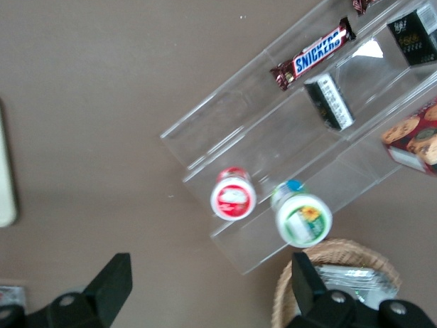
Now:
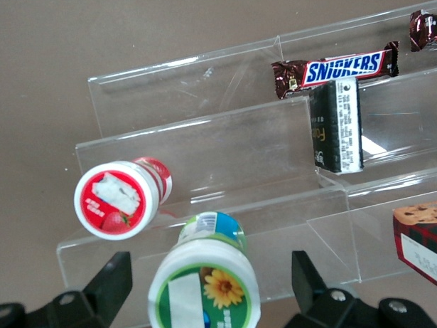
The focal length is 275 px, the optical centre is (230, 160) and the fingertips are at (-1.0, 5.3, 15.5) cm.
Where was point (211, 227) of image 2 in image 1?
[288, 190]
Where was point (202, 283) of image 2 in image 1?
[299, 215]
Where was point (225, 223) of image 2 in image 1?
[293, 184]
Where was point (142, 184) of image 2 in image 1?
[243, 185]
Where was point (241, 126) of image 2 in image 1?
[271, 124]
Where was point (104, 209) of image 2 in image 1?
[230, 206]
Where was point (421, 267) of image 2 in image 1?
[403, 163]
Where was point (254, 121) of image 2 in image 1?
[277, 117]
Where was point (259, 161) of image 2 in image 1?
[292, 140]
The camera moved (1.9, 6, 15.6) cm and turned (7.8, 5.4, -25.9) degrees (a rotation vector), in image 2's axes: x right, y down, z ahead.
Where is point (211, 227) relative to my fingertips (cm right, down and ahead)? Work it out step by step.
Match in image 1: (288, 190)
Lens distortion: small
With the camera's turn undone = (288, 190) rotated by (-7.8, -5.4, 25.9) degrees = (236, 244)
Shift in x = 236 - 211 = 25 px
Pixels from centre = 236 - 230 = 6 px
Depth = (focal length · move right - pixels from centre · move ahead) / shift = (275 · 1.9 - 6 · 15.6) / 25 = (522.5 - 93.6) / 25 = 428.9 / 25 = 17.2 cm
Right of the camera = (x - centre x) · depth / focal length = (211 - 230) · 17.2 / 275 = -1.2 cm
Down from the camera = (y - centre y) · depth / focal length = (227 - 160) · 17.2 / 275 = 4.2 cm
From the fingertips = (right, down, depth) - fingertips = (-1.2, 4.2, 17.2) - (-1.0, 5.3, 15.5) = (-0.2, -1.1, 1.7) cm
Between the fingers? no
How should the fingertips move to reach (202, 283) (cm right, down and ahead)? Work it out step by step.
Match in image 1: (299, 215)
Lens distortion: small
With the camera's turn undone = (299, 215) rotated by (-7.8, -5.4, 25.9) degrees = (235, 273)
Shift in x = 235 - 202 = 33 px
Pixels from centre = 235 - 230 = 5 px
Depth = (focal length · move right - pixels from centre · move ahead) / shift = (275 · 1.9 - 5 · 15.6) / 33 = (522.5 - 78) / 33 = 444.5 / 33 = 13.5 cm
Right of the camera = (x - centre x) · depth / focal length = (202 - 230) · 13.5 / 275 = -1.4 cm
Down from the camera = (y - centre y) · depth / focal length = (283 - 160) · 13.5 / 275 = 6.0 cm
From the fingertips = (right, down, depth) - fingertips = (-1.4, 6.0, 13.5) - (-1.0, 5.3, 15.5) = (-0.4, 0.7, -2.0) cm
Between the fingers? yes
